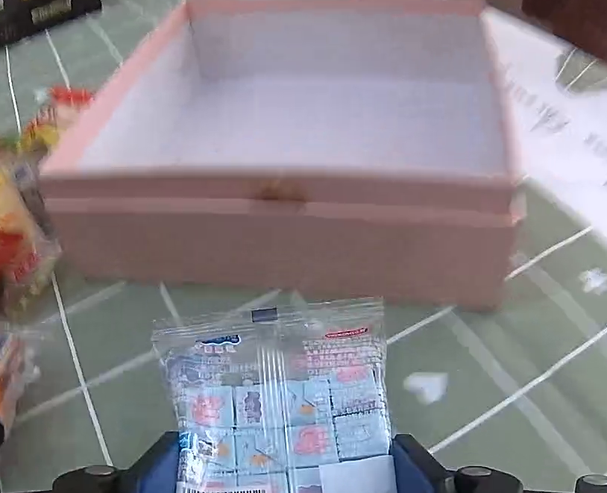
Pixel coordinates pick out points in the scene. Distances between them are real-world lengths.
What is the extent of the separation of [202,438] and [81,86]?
1.278 ft

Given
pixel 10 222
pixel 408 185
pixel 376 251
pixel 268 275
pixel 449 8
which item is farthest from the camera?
pixel 449 8

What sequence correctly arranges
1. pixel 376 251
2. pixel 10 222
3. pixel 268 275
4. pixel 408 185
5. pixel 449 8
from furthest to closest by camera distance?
pixel 449 8 > pixel 10 222 > pixel 268 275 > pixel 376 251 > pixel 408 185

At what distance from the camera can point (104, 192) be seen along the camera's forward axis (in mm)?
224

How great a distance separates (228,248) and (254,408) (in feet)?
0.356

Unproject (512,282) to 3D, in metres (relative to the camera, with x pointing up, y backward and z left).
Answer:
(-0.015, -0.240, -0.095)

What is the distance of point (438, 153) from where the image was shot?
0.990 ft

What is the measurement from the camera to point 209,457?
126mm

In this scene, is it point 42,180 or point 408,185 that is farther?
point 42,180

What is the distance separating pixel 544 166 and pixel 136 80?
0.775 feet

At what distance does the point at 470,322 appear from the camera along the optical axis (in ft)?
0.746

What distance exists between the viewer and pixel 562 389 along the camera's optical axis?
200 mm

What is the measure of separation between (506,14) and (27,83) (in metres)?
0.802

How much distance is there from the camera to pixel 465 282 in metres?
0.222

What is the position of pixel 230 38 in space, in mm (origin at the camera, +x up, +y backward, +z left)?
(146, -368, 49)

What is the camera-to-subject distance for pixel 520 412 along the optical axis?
19.5cm

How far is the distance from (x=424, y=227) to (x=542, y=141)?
6.21 inches

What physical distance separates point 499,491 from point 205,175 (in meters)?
0.161

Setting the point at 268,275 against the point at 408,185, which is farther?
the point at 268,275

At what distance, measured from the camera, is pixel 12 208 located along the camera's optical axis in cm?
28.2

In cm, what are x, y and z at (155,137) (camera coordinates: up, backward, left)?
(6.6, -32.0, 8.7)

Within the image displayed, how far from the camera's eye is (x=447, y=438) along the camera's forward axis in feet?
0.630
